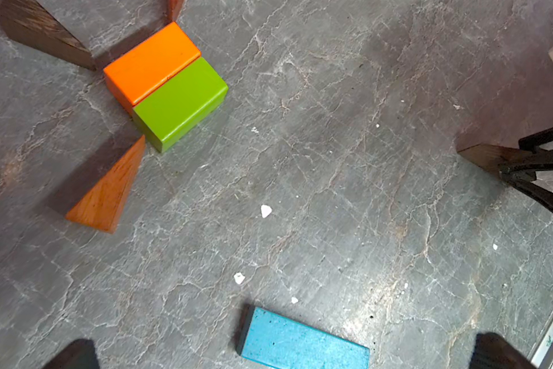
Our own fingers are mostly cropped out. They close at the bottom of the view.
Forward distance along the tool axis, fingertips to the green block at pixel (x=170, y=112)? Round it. ~7 inches.
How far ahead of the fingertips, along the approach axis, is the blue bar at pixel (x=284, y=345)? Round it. ~4 inches.
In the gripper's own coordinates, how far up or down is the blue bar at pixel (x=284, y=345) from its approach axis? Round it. Down: 6 inches.
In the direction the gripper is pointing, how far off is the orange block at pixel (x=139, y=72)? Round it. ~7 inches.
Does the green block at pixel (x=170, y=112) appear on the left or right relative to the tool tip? Left.
